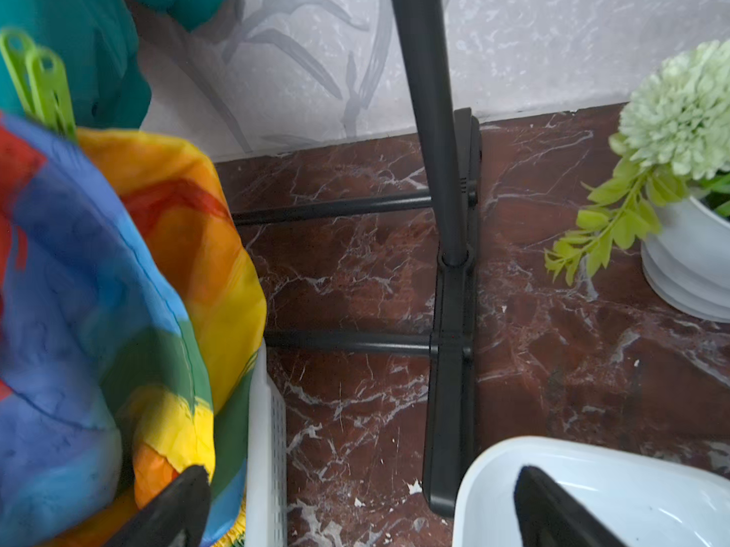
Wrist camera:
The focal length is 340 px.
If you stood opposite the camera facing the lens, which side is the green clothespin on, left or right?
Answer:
right
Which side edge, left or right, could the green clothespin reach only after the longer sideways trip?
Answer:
right
